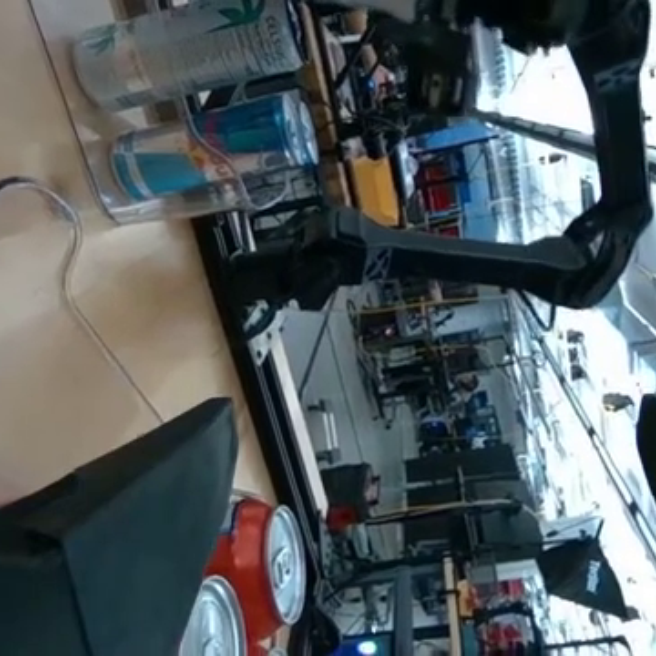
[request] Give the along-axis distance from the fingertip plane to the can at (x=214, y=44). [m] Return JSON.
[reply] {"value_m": 0.296}
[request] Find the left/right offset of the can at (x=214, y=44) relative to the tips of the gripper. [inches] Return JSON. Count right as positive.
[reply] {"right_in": -4.3}
